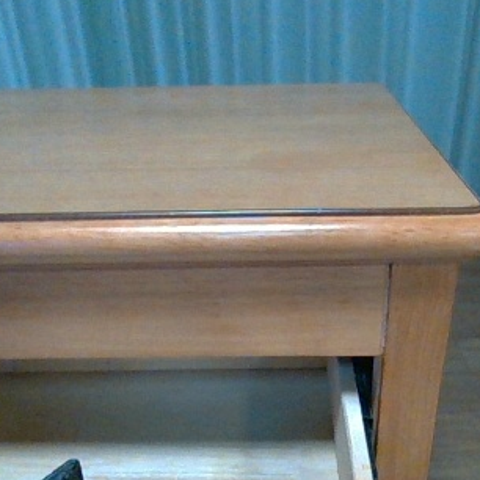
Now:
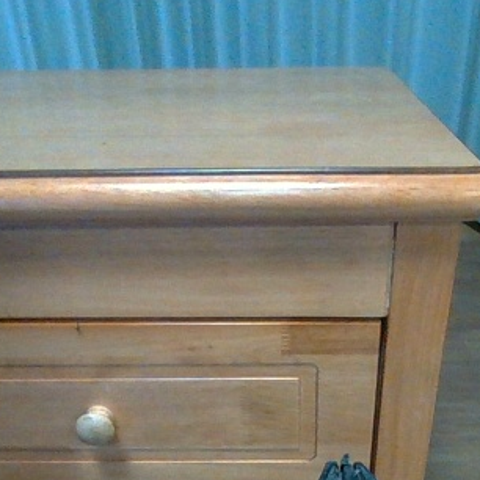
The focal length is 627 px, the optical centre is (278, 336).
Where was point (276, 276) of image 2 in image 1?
[269, 317]
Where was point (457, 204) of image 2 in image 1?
[453, 246]
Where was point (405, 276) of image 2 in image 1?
[401, 316]
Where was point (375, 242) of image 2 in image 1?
[370, 281]
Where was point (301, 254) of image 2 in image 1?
[294, 295]
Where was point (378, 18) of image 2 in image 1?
[373, 23]
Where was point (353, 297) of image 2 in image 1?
[348, 336]
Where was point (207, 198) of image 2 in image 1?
[196, 241]
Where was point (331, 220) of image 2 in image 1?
[324, 262]
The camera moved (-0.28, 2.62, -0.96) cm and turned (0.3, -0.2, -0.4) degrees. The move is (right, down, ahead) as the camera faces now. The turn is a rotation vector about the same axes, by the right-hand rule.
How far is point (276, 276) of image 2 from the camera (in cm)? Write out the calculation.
Match in image 1: (269, 317)
Lens distortion: small
Without the rotation = (269, 317) rotated by (-0.3, 0.2, 0.4) degrees = (271, 320)
Shift in y = 320 − 276 = 44 px
Pixels from centre = 320 − 336 = -16 px
Depth = (focal length × move down − pixels from centre × move ahead) / shift = (627 × 2.62 − (-16) × (-0.96)) / 44 = (1642.74 − 15.36) / 44 = 1627.38 / 44 = 37.0 cm
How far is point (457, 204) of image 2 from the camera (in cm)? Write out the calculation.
Match in image 1: (453, 246)
Lens distortion: small
Without the rotation = (453, 246) rotated by (-0.3, 0.2, 0.4) degrees = (456, 250)
Shift in y = 250 − 204 = 46 px
Pixels from centre = 250 − 336 = -86 px
Depth = (focal length × move down − pixels from centre × move ahead) / shift = (627 × 2.62 − (-86) × (-0.96)) / 46 = (1642.74 − 82.56) / 46 = 1560.18 / 46 = 33.9 cm
